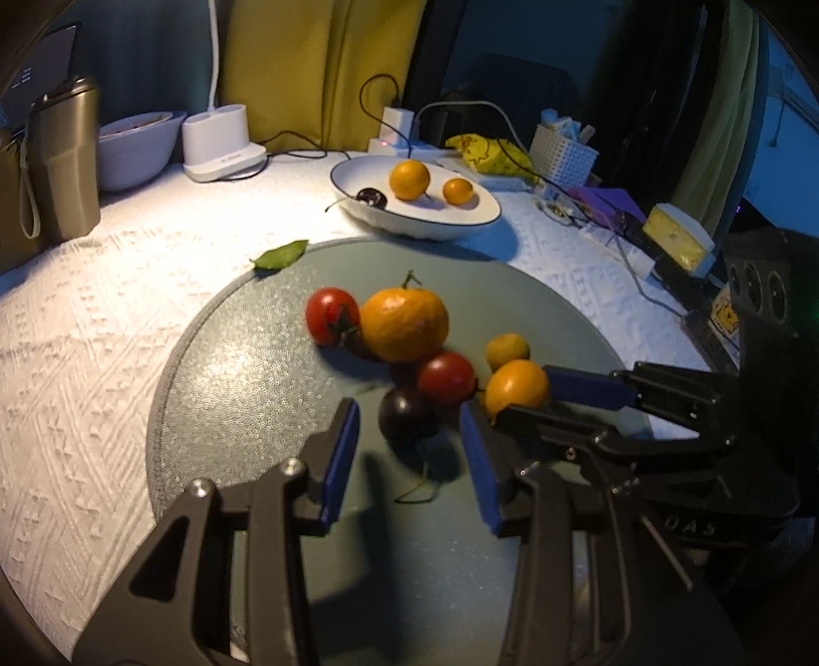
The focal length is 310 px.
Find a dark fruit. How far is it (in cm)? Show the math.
Location: (408, 417)
Opposite edges: (378, 415), (437, 415)
Apparent size = 437 - 378 = 59 px
Actual size ≈ 2.5 cm
Depth = focal length * actual size / apparent size = 310 * 2.5 / 59 = 13.1 cm
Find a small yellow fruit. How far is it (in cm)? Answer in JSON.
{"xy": [507, 348], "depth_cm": 16.6}
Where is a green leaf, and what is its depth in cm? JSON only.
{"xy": [274, 259], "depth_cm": 20.4}
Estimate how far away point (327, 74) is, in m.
0.318
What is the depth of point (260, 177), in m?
0.311
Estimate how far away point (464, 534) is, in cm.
11.2
